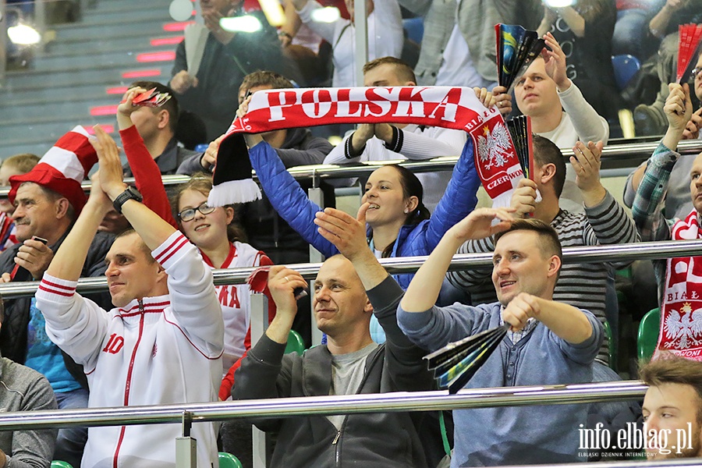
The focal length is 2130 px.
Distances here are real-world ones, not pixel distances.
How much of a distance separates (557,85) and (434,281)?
329cm

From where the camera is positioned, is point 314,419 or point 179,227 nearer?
point 314,419

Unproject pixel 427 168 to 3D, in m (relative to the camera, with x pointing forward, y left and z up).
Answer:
(8.66, -0.31, 0.27)

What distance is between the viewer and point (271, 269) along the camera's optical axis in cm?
658

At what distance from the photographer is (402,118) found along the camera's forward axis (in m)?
7.69

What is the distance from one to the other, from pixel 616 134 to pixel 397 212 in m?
2.10

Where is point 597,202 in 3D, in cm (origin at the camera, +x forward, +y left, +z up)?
(702, -81, 10)

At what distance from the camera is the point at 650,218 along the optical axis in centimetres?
730

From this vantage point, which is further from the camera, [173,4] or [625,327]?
[173,4]

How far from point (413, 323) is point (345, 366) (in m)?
0.79

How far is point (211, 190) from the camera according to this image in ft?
25.4

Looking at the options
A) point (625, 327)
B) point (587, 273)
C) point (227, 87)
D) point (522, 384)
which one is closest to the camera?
point (522, 384)

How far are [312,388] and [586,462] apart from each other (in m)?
1.64

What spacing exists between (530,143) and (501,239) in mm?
1234

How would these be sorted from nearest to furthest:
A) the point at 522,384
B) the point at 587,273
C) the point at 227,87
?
the point at 522,384
the point at 587,273
the point at 227,87

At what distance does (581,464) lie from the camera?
184 inches

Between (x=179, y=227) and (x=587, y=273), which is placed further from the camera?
(x=179, y=227)

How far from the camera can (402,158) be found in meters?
9.09

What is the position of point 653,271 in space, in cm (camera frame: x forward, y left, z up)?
(830, -118, -15)

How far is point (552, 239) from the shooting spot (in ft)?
20.0

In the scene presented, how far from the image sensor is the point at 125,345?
22.3 ft

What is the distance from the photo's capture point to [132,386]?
21.8ft

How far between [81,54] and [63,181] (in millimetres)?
3415
